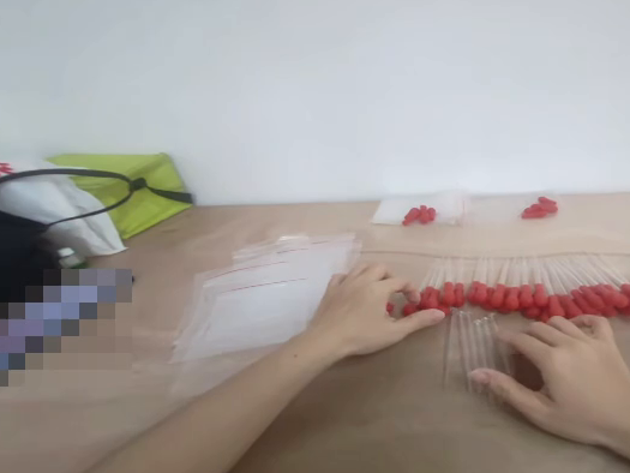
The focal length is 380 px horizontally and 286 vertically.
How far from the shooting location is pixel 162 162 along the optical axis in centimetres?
76.1

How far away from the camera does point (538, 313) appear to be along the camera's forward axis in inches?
13.46

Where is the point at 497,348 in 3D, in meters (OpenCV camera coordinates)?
(0.158, 0.135, 0.327)

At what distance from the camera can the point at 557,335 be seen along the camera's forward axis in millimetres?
264

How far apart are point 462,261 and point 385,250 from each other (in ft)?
0.36

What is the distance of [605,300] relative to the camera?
0.986 feet

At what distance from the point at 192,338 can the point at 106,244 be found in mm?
305

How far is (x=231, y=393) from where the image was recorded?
30.7 centimetres

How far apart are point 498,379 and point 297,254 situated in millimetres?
340

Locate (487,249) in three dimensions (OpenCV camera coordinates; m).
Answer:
(0.218, 0.029, 0.466)

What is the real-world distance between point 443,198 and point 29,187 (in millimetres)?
561

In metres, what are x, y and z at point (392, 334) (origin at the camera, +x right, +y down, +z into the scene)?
(0.066, 0.110, 0.338)

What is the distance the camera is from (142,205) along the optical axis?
75.3 cm

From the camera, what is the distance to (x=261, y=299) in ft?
1.57

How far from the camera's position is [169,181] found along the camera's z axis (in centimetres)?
77.3

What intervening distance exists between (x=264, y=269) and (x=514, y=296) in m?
0.31

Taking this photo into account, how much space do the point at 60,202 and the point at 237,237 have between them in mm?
221

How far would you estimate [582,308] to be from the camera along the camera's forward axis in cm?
31.7
